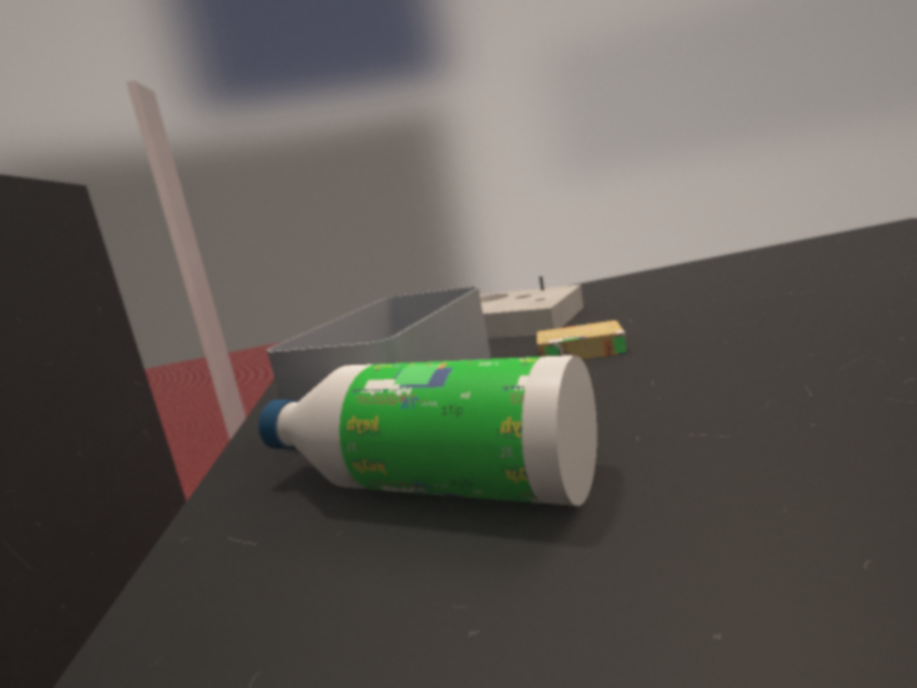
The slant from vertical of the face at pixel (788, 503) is 90°.
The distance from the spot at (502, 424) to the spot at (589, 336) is 25 cm.
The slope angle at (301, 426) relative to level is 71°.
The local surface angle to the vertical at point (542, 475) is 11°.
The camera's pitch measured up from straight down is 77°.
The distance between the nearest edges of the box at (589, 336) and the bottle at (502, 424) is 17 cm.
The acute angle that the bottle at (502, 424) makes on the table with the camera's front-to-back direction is 62°.
